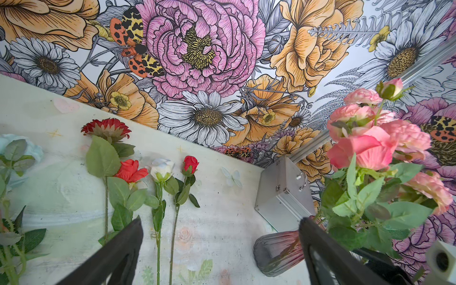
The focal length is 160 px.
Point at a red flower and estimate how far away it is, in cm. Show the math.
Location: (129, 172)
Opposite edges: (121, 165), (143, 177)
Span in pixels = sqrt((143 - 121)^2 + (177 - 165)^2) = 25 px
Real span ≈ 5.8 cm
Distance from the camera = focal length * real span / span in pixels = 160 * 5.8 / 25 = 37.1 cm
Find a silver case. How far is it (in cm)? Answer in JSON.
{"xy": [284, 204], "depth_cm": 59.9}
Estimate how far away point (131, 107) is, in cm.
52.2
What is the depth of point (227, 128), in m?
0.672
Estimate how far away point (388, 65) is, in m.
0.599
